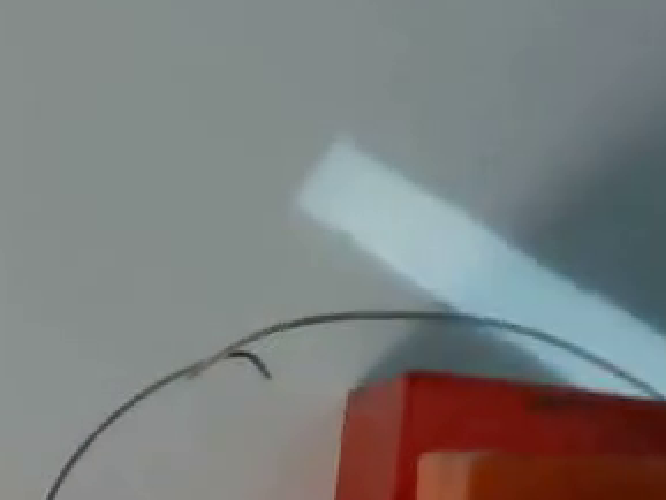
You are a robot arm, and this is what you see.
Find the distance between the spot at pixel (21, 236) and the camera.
It's roughly 23.4 cm from the lens.
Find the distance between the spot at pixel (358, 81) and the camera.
It's roughly 24.6 cm from the lens.
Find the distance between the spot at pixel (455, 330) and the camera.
It's roughly 24.0 cm from the lens.
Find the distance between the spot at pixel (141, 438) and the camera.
It's roughly 23.0 cm from the lens.
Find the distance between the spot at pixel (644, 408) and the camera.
It's roughly 19.2 cm from the lens.
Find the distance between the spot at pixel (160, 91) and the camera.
It's roughly 24.1 cm from the lens.
